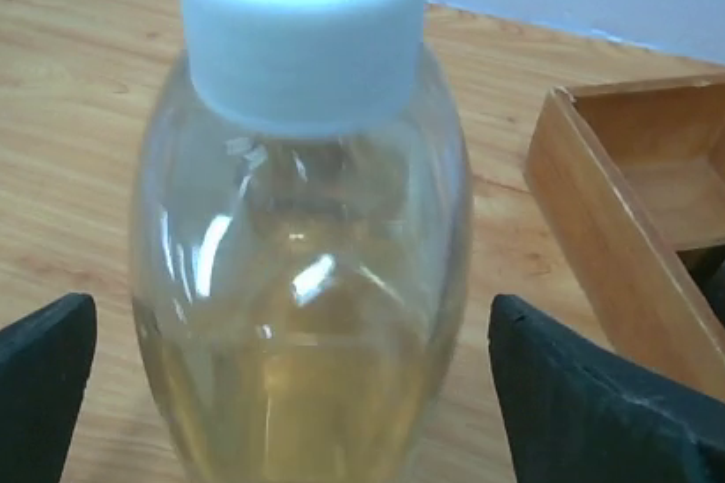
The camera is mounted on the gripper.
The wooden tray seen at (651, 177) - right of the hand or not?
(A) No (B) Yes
(B)
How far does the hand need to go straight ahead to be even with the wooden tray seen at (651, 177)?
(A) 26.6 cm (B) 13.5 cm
(B)
